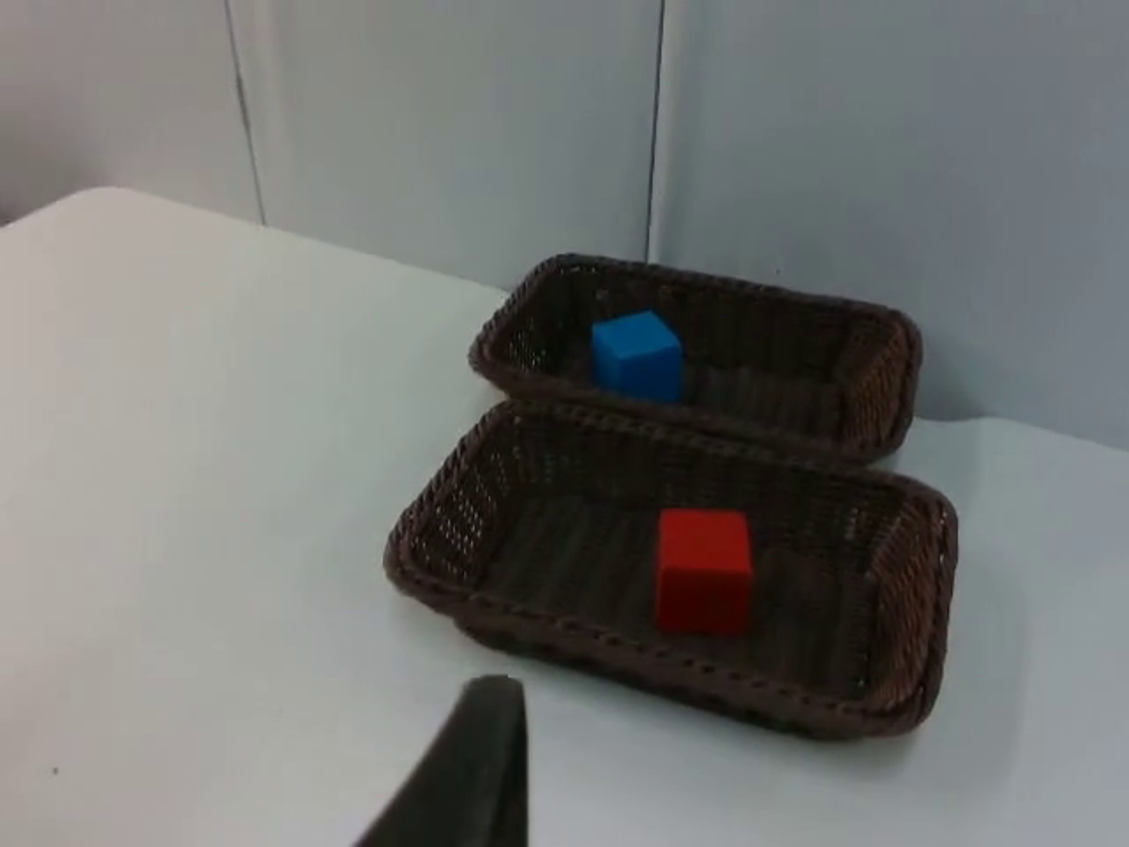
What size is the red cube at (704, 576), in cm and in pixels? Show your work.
Real size ≈ 6.8 cm
Edge pixels: (702, 632), (707, 510)
Size in pixels = sqrt((707 - 702)^2 + (632 - 510)^2) = 122 px
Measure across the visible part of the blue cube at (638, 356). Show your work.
Real size ≈ 6.2 cm
Edge pixels: (593, 356), (681, 356)
Size in pixels = 681 - 593 = 88 px
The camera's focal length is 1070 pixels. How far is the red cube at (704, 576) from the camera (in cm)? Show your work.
Distance from the camera = focal length * real size / size in pixels = 1070 * 6.8 / 122 = 59.6 cm
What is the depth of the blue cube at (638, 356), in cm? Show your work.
Distance from the camera = focal length * real size / size in pixels = 1070 * 6.2 / 88 = 75.4 cm
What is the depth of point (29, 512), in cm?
70.3
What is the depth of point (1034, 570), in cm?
66.2
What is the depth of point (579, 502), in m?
0.69
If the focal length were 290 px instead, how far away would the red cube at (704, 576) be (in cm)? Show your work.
Distance from the camera = focal length * real size / size in pixels = 290 * 6.8 / 122 = 16.2 cm
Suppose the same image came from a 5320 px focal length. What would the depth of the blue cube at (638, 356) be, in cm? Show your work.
Distance from the camera = focal length * real size / size in pixels = 5320 * 6.2 / 88 = 374.8 cm
